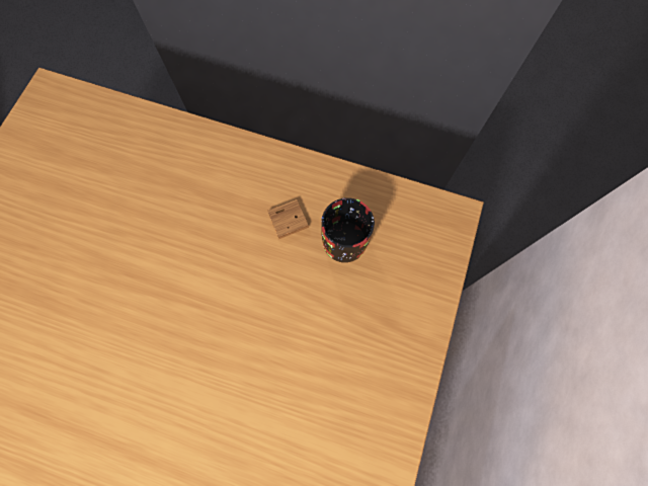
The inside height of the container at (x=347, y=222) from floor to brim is 10 centimeters.
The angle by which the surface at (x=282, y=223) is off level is 1°.
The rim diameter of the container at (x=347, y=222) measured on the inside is 8 centimeters.
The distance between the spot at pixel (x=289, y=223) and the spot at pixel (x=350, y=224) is 12 centimeters.
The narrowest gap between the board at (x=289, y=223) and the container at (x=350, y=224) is 3 centimeters.
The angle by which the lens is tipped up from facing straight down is 18°.
